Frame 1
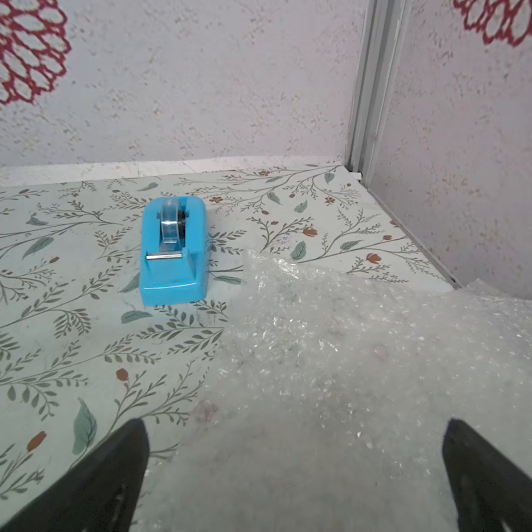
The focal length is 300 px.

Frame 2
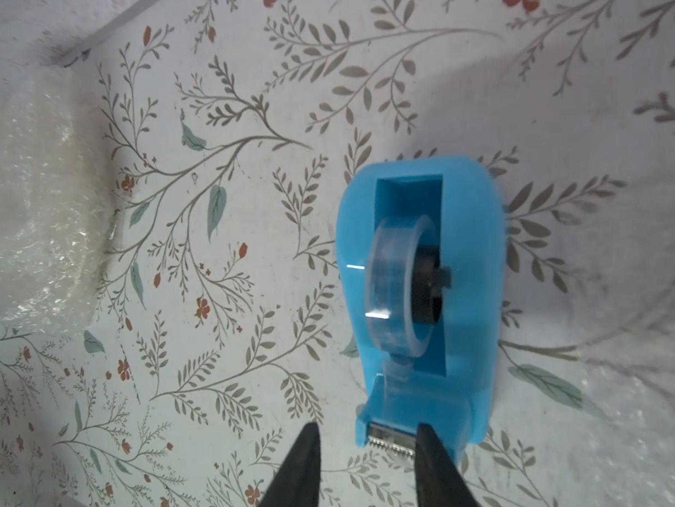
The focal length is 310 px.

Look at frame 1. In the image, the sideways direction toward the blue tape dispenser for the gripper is left.
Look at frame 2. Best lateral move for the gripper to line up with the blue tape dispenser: right.
